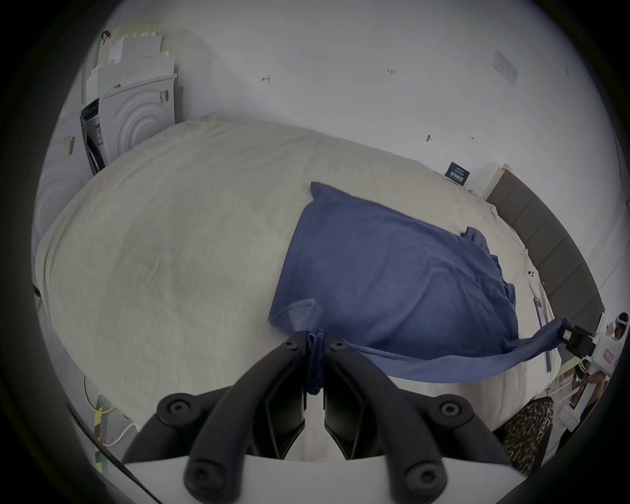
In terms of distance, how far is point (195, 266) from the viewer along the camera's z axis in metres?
0.237

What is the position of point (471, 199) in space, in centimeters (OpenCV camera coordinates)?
(88.0, -30.2, 77.8)

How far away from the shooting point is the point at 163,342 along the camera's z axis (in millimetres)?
161

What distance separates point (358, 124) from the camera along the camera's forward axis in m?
0.854

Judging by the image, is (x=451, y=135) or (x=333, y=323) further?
(x=451, y=135)

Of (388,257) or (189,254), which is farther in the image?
(388,257)

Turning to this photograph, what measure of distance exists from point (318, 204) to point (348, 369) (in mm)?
329

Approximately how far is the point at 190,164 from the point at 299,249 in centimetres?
41.4

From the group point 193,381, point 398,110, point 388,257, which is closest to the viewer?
point 193,381

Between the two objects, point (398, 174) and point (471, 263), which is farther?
point (398, 174)

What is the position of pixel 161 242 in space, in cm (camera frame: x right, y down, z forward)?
(-25.9, -1.6, 24.3)

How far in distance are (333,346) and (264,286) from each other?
0.174 m

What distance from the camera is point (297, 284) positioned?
0.839 ft

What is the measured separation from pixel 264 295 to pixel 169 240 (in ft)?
0.643

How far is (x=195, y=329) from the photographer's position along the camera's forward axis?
184 mm

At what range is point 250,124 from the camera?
2.473 ft

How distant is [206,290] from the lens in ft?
0.719

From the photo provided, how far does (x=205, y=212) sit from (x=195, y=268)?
0.414 ft

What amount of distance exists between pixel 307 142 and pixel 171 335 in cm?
74.3

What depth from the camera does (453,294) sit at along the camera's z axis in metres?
0.304

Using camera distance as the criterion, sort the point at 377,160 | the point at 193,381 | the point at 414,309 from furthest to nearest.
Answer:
the point at 377,160 → the point at 414,309 → the point at 193,381

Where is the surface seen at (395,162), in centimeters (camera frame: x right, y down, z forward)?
(37.8, -42.7, 76.1)

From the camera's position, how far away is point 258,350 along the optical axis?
0.191 metres
